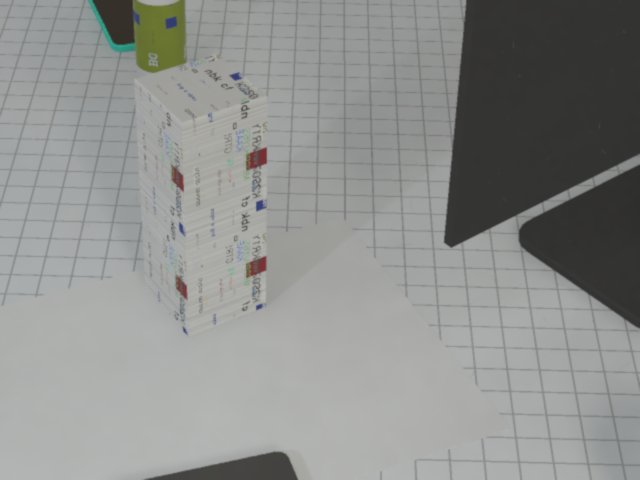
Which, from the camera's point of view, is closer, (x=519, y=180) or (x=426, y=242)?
(x=519, y=180)

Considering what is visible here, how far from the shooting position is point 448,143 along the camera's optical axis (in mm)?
1435

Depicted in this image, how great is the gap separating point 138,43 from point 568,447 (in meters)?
0.602

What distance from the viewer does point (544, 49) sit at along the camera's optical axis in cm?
106.9

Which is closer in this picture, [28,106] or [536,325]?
[536,325]

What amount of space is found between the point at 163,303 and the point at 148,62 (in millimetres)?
338

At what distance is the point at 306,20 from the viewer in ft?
5.281

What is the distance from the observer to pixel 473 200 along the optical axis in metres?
1.104

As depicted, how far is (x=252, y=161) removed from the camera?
3.763 feet

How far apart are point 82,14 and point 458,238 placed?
642 millimetres

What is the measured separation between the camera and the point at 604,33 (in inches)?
43.54

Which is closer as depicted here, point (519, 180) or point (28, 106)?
point (519, 180)

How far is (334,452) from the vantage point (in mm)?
1114

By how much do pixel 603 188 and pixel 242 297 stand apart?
35.3 centimetres

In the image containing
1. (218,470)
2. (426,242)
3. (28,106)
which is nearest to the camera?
(218,470)

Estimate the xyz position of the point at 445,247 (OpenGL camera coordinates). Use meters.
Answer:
(0.105, -0.006, -1.310)

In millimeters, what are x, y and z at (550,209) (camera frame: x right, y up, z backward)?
(197, 26, -1340)

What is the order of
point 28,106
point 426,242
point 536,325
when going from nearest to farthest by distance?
1. point 536,325
2. point 426,242
3. point 28,106

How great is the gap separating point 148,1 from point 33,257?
0.294 meters

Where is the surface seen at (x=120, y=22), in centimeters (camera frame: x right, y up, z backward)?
(-20.1, 22.0, -158.0)

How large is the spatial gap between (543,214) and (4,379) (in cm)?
47.5

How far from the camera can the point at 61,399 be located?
115.0cm

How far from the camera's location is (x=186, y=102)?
111.1cm
